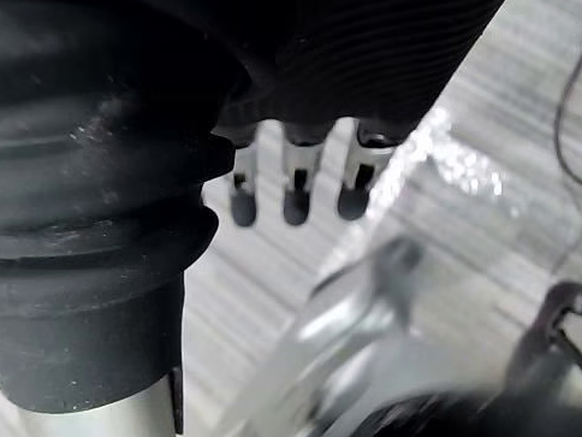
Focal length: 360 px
From the viewpoint of this photo, point <47, 152> is 4.5 cm away.
From the viewpoint of this photo, point <362, 143> is 14.6 cm away.
Relative to the camera, point <346, 266> sits at a depth of 58.2 cm.
Point <528, 187> appears at a camera distance of 57.4 cm.
